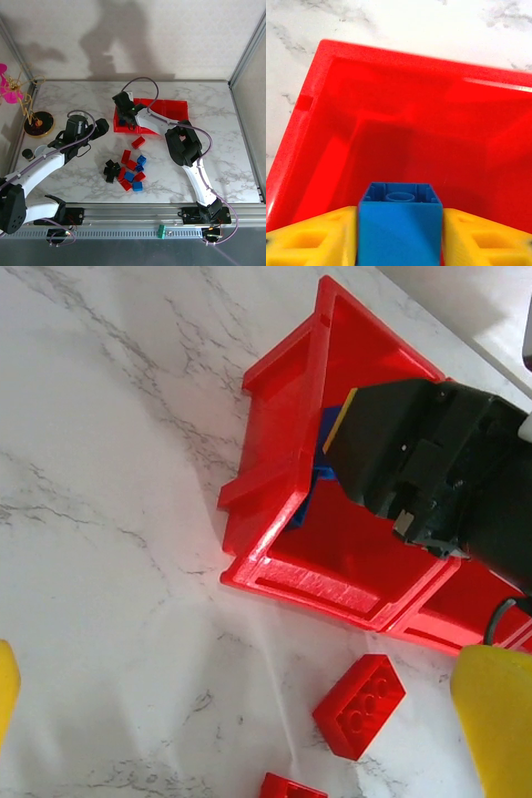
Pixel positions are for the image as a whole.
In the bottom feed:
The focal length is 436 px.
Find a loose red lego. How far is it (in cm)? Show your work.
Location: (366, 706)
Opposite edges: (328, 745), (391, 661)
Span in pixels = sqrt((391 - 328)^2 + (745 - 661)^2) = 105 px
Actual span: about 6.9 cm
Distance from the camera = focal length * actual span / span in pixels = 436 * 6.9 / 105 = 28.7 cm
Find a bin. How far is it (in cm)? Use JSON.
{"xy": [309, 582], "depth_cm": 24.6}
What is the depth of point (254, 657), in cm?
26.0
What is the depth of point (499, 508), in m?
0.163
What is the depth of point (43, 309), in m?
0.235
